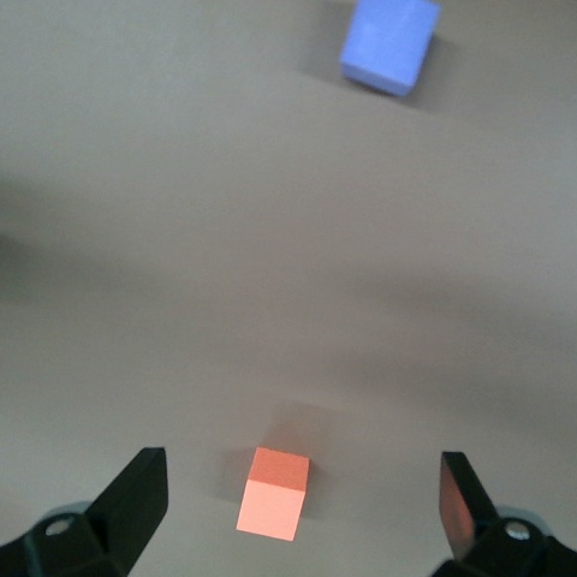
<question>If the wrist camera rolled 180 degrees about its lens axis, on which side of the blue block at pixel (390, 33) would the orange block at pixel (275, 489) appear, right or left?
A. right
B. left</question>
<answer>A</answer>
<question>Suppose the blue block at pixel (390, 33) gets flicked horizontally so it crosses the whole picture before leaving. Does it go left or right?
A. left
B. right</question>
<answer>A</answer>
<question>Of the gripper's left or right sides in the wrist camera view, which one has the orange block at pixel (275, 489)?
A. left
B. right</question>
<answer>A</answer>
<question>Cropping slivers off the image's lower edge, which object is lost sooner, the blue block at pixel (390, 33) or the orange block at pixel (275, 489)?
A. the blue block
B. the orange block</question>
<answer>B</answer>
